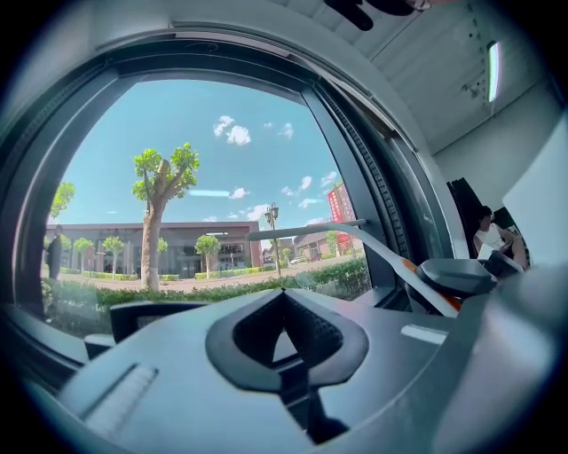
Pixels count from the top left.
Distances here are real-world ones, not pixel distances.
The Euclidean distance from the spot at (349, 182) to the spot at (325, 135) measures 16.6cm.
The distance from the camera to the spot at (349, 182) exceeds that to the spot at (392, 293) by 9.0cm.
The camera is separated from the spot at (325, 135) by 32.4cm.
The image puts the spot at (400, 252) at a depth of 19.4cm.
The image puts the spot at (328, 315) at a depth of 6.3cm.
